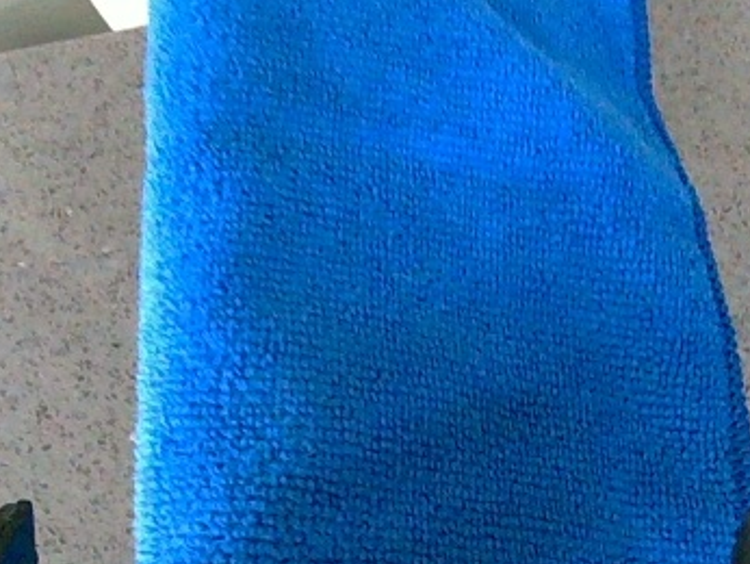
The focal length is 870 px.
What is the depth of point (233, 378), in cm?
13.6
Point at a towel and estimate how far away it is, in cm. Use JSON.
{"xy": [445, 463], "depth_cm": 14.2}
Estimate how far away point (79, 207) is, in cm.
36.4
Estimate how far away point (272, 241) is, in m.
0.148
